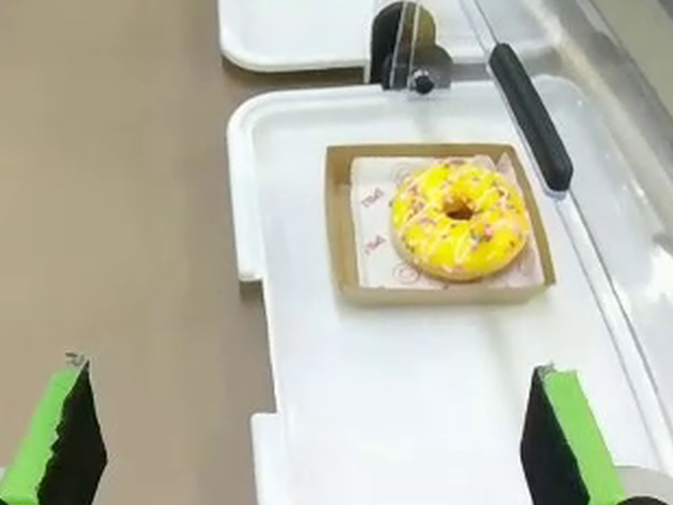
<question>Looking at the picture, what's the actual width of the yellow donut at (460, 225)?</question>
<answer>It measures about 0.093 meters.</answer>
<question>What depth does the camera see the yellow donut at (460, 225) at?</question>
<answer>Depth: 0.521 meters.</answer>
